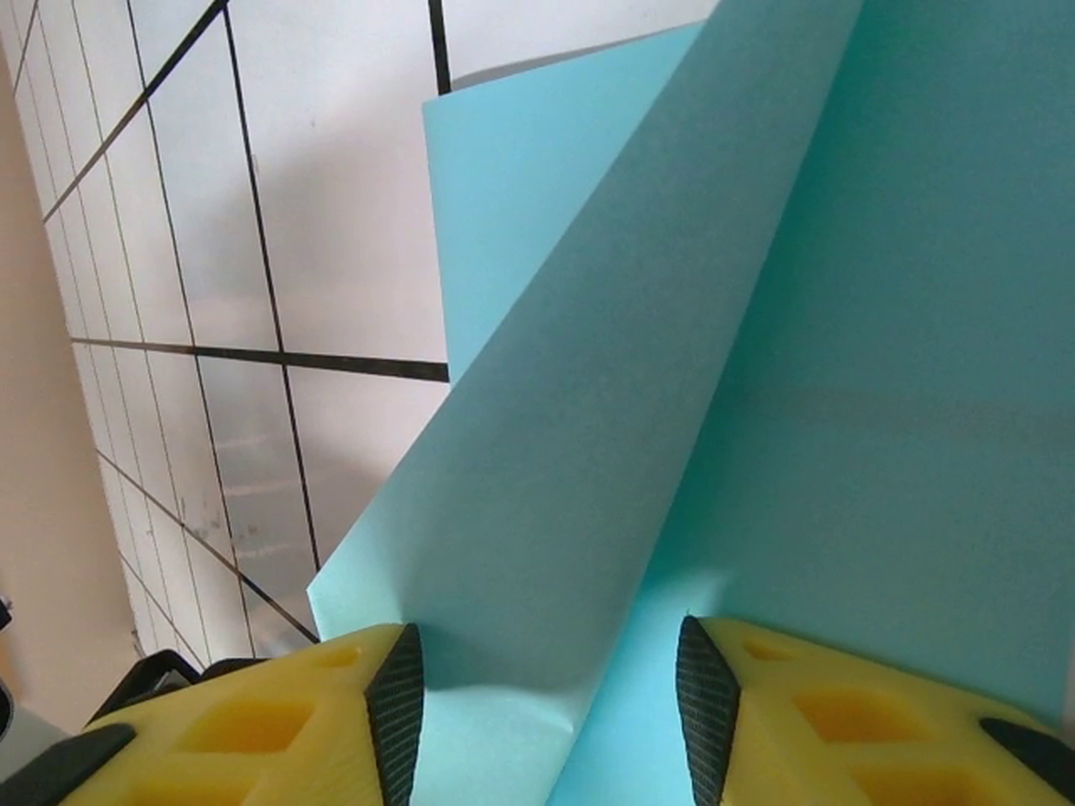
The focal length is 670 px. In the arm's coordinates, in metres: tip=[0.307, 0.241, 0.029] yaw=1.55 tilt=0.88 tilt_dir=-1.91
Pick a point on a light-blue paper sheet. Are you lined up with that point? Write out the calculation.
Light-blue paper sheet: pixel (870, 502)
Spot straight below the gripper: (577, 641)
Error right in the picture ~ 0.033 m
Error up in the picture ~ 0.027 m
Picture right, in the arm's axes = (cos(yaw), sin(yaw)) = (cos(1.55), sin(1.55)) = (0.021, 1.000)
Picture up, in the arm's axes = (-sin(yaw), cos(yaw)) = (-1.000, 0.021)
Move = error right * picture right + error up * picture up = 0.033 * (0.021, 1.000) + 0.027 * (-1.000, 0.021) = (-0.026, 0.034) m
Target = tip + move = (0.307, 0.241) + (-0.026, 0.034) = (0.281, 0.275) m
Distance to move = sqrt((-0.026)**2 + 0.034**2) = 0.043 m
Lined up (within 0.02 m)? 0.043 >= 0.02, so no
